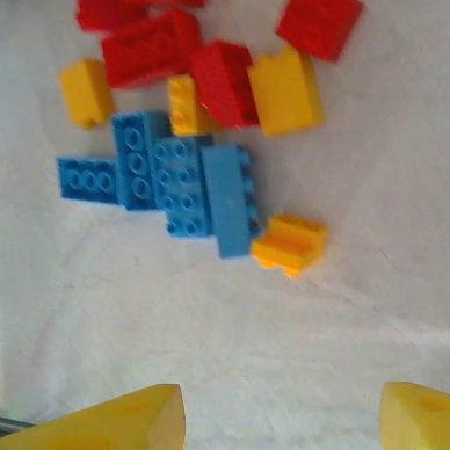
Q: For someone opposite the camera, to bring the blue brick @ (227,169) closer to the red block @ (320,13), should I say move it to your left or right?
A: left
Q: Is the red block @ (320,13) lost if only the right half of the frame is kept?
A: no
Q: If the robot collected items in top-down order as shown in the photo, which of the small yellow lego @ (282,79) or the blue brick @ (227,169) would be collected earlier?
A: the small yellow lego
